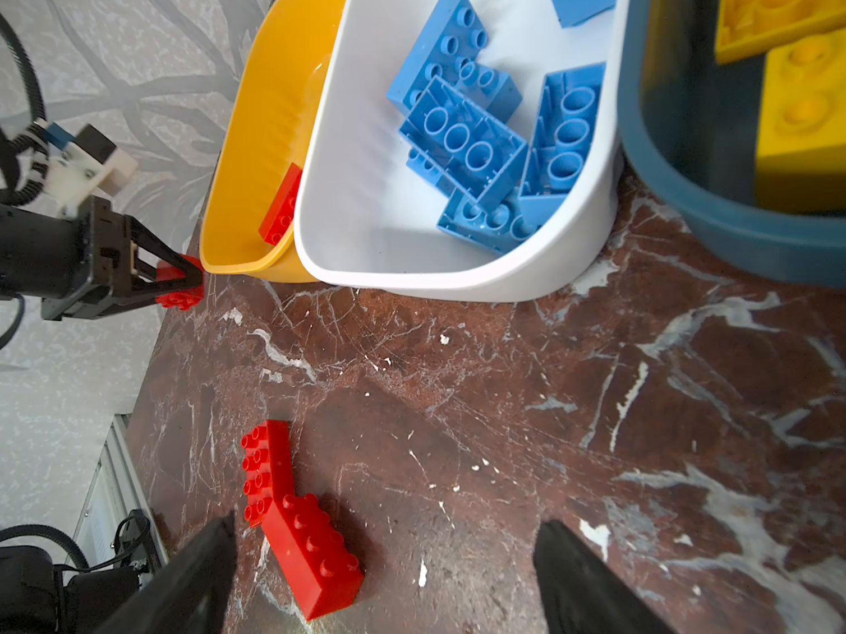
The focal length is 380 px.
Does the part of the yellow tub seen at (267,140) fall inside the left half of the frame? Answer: Yes.
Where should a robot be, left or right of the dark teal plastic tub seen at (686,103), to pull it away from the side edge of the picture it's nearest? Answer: Left.
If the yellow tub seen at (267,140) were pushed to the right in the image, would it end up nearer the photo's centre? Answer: Yes.
